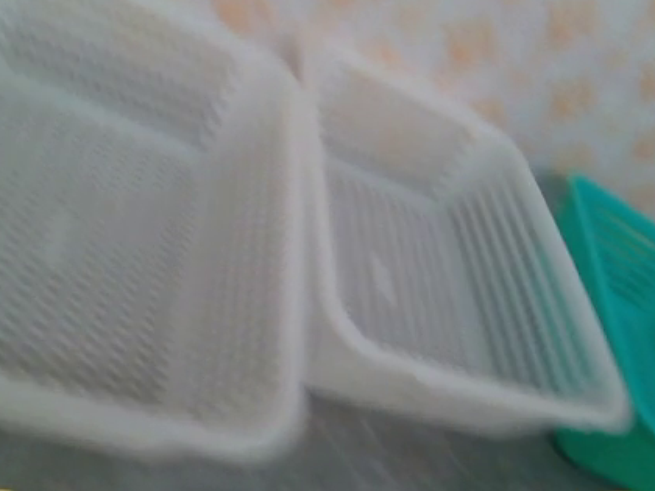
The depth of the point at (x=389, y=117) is 62.3 cm.
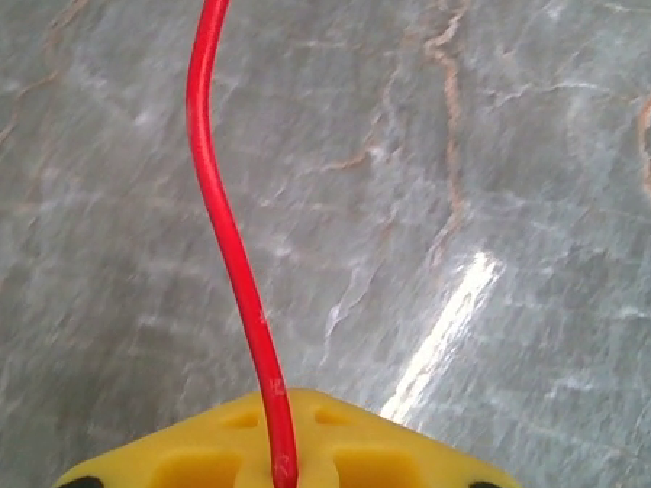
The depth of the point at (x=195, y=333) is 13.4 cm.
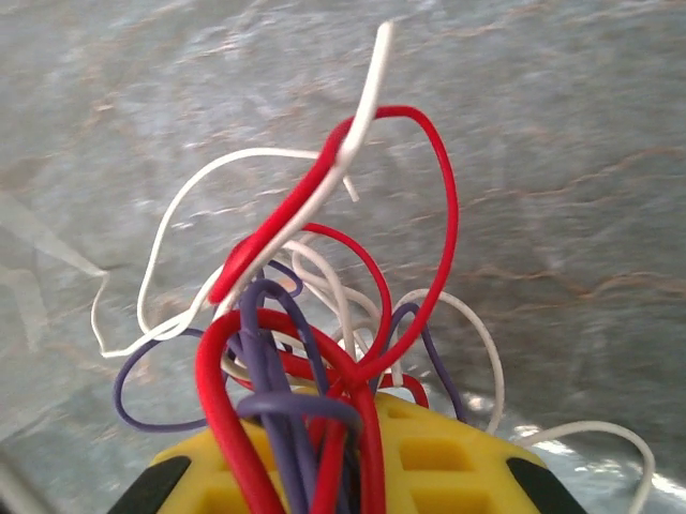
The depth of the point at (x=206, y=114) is 15.1 cm.
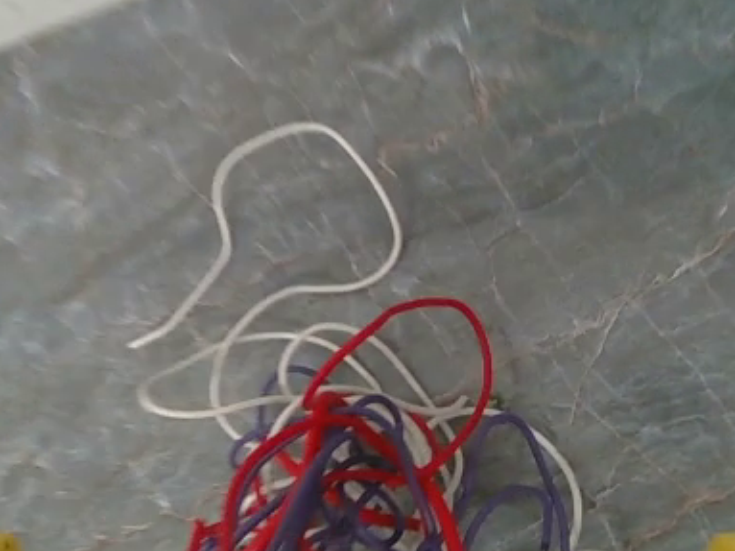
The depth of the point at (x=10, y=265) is 25.5 cm.
